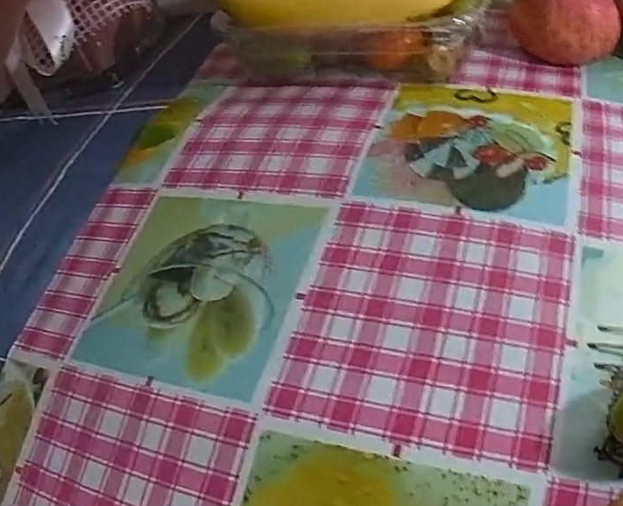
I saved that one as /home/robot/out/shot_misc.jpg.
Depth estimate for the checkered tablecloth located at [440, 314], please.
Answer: 24.0 cm
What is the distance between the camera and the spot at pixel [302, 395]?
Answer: 22.8 cm
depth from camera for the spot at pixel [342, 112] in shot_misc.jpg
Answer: 34.5 cm
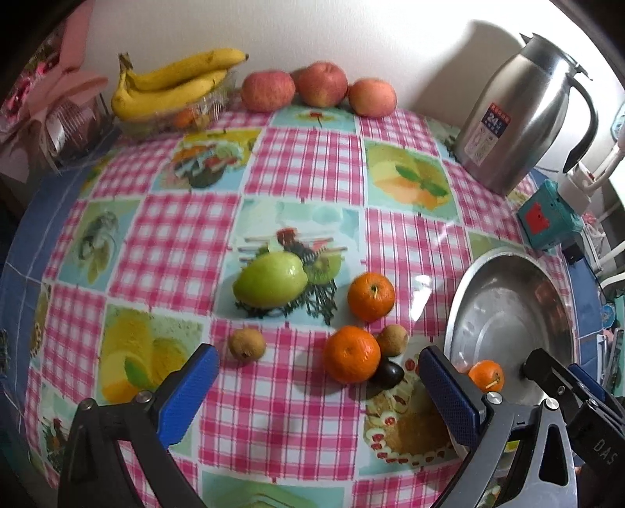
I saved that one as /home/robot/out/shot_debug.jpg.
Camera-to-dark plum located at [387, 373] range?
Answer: 15.4 cm
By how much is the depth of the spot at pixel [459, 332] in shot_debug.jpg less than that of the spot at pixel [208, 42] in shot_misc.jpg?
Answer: 27.5 cm
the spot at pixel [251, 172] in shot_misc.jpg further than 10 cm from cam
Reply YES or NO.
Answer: YES
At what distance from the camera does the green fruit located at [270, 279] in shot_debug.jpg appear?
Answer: 16.2 cm
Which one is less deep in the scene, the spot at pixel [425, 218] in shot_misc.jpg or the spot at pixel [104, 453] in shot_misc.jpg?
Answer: the spot at pixel [104, 453] in shot_misc.jpg
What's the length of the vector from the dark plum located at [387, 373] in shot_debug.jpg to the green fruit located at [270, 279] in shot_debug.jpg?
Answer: 10.5 cm
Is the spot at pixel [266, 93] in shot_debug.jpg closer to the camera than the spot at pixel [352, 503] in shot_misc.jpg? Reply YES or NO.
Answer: NO
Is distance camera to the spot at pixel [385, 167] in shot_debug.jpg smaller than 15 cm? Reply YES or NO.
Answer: NO
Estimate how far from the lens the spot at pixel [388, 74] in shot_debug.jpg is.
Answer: 27.9 cm
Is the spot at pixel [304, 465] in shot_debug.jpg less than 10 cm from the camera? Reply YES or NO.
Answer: NO
